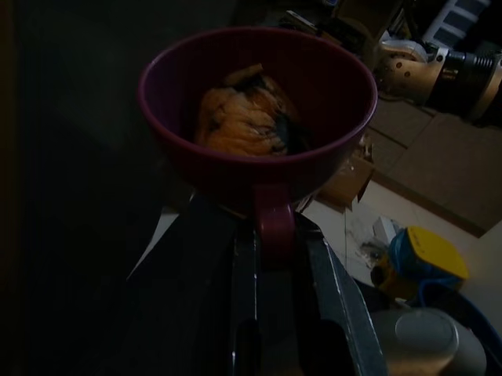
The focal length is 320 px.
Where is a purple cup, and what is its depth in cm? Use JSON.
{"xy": [259, 174], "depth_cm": 10.2}
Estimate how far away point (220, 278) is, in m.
0.080
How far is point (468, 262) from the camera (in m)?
1.109
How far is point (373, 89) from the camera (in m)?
0.118
